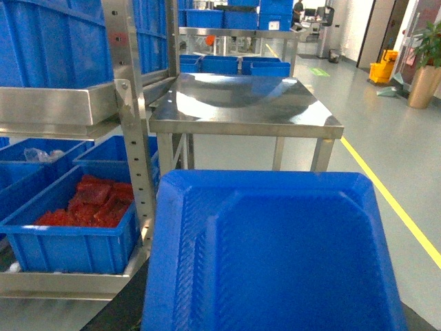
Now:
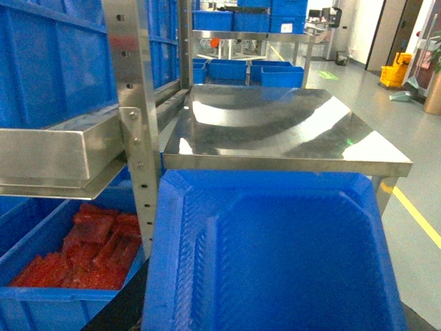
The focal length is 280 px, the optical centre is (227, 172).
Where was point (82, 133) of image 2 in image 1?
[88, 91]
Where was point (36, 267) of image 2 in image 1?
[47, 219]
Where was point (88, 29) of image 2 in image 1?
[89, 22]
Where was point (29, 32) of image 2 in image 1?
[51, 23]
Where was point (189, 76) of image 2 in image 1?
[176, 65]
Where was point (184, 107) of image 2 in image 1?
[169, 91]
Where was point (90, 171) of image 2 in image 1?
[93, 119]
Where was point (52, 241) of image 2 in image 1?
[59, 202]
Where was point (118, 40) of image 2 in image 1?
[113, 29]
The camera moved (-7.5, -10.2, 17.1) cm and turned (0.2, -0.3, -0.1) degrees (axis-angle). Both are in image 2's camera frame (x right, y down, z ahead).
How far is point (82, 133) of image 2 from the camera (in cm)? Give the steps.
In image 1: (88, 91)
Lens distortion: small
Corrected for the turn = (88, 91) rotated by (-0.2, 0.3, 0.1) degrees = (90, 92)
Parallax in y = 92 - 133 = -41 px
Pixels from centre = 92 - 172 = -80 px
Depth = (focal length × move down - pixels from centre × move ahead) / parallax = (280 × (-10.2) - (-80) × 17.1) / (-41) = (-2856 - (-1368)) / (-41) = -1488 / (-41) = 36.3 cm
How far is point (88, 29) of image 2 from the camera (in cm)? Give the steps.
In image 1: (89, 22)
Lens distortion: small
Corrected for the turn = (89, 22) rotated by (-0.2, 0.3, 0.1) degrees = (91, 23)
Parallax in y = 23 - 29 = -6 px, too small to triangulate
Estimated depth ≈ 52.5 cm
